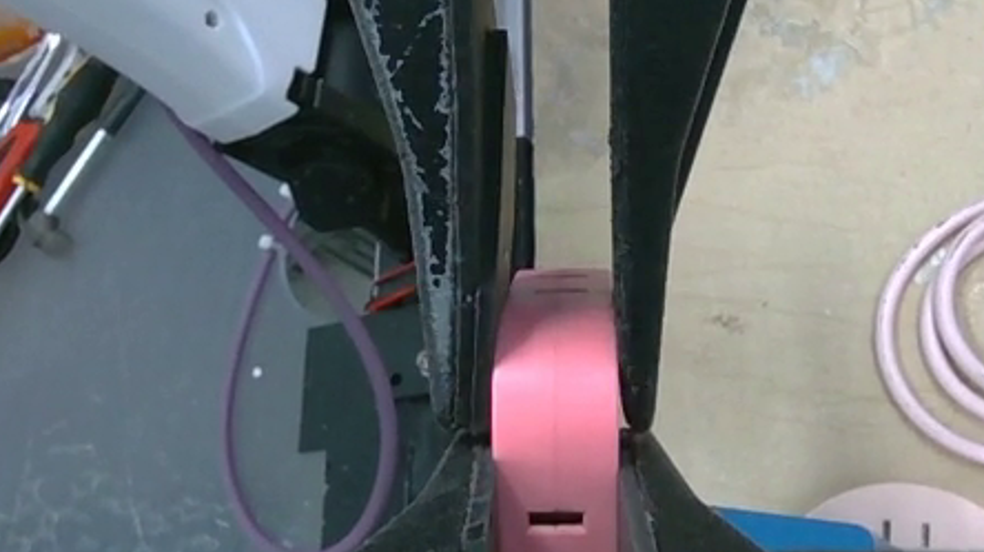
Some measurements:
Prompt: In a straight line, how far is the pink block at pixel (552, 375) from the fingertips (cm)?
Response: 2.9cm.

